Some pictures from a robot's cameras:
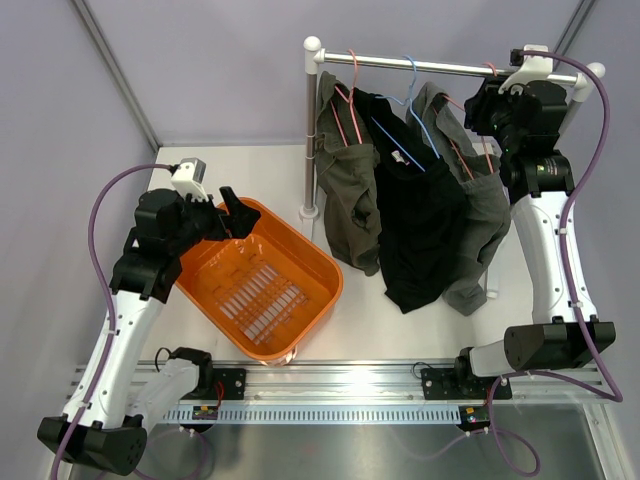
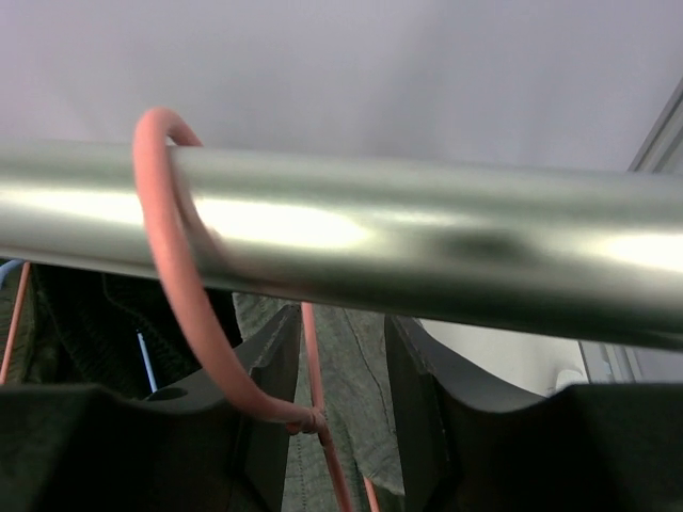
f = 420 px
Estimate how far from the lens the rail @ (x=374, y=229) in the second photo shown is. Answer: Looks like 0.050 m.
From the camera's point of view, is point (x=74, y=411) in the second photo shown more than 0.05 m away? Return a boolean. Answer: false
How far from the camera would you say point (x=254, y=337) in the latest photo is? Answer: That's 0.110 m.
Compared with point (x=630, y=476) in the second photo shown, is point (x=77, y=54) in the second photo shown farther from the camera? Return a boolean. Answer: true
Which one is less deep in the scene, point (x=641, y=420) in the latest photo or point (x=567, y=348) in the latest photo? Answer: The nearer one is point (x=641, y=420) in the latest photo.
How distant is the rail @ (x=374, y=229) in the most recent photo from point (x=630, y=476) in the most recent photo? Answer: approx 0.033 m
